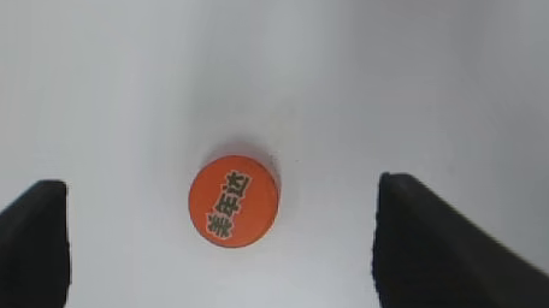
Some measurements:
How far is the orange cap from the end of the gripper fingers?
(1) 7 cm
(2) 28 cm
(3) 14 cm
1
